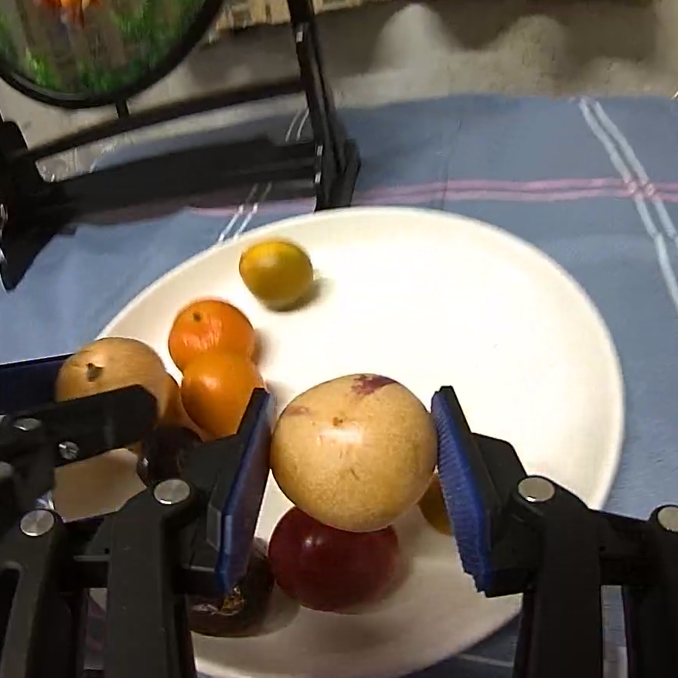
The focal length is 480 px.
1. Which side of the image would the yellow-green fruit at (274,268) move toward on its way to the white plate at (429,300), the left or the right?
right
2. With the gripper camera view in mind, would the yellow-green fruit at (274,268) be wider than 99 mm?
No.
